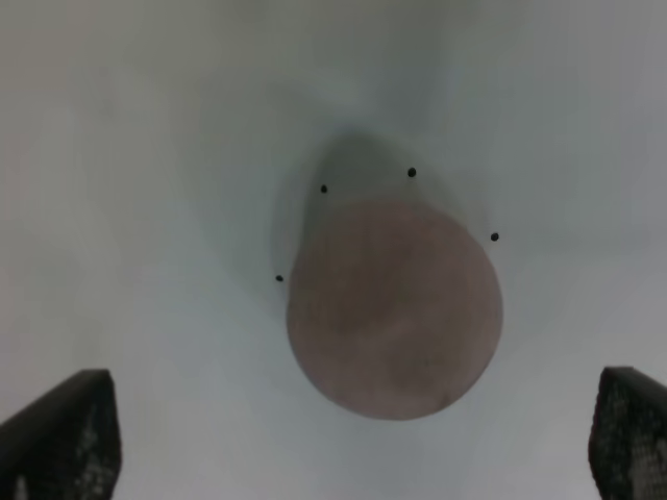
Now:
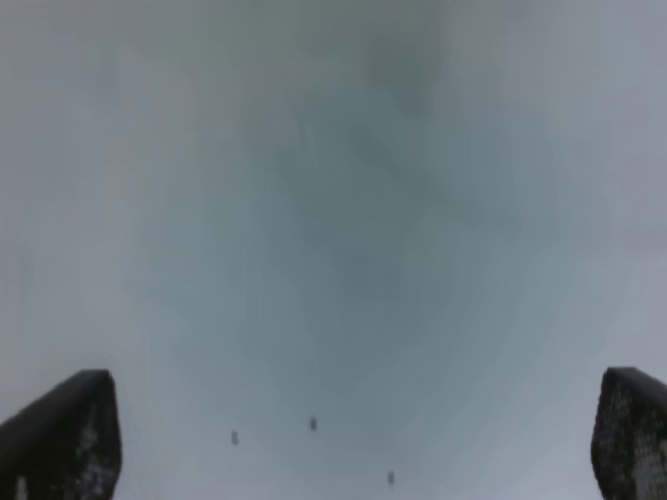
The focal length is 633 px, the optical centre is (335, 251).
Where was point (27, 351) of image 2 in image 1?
[55, 76]
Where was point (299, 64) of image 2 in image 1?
out of view
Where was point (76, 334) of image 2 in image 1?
[112, 55]
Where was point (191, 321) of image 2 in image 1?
[246, 37]
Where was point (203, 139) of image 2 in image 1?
out of view
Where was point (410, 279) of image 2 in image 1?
out of view
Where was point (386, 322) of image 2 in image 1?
[475, 35]
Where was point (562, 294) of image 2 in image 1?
out of view
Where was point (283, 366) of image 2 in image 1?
[354, 93]
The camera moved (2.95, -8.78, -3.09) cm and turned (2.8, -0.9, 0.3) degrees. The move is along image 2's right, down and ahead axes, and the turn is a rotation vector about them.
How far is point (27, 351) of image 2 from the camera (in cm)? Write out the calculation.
Match in image 1: (55, 76)
Lens distortion: small
With the camera's turn undone = (55, 76) rotated by (-2.8, 0.9, -0.3) degrees = (69, 111)
Disparity in y = 111 − 351 = -240 px
Pixels from centre = 111 − 251 = -140 px
Depth = (focal length × move down − pixels from centre × move ahead) ÷ disparity = (633 × (-8.78) − (-140) × (-3.09)) ÷ (-240) = (-5557.74 − 432.6) ÷ (-240) = -5990.34 ÷ (-240) = 25.0 cm
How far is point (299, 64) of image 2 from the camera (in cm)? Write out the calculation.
Match in image 1: out of view, so can't triangulate
Estimated depth ≈ 23.1 cm
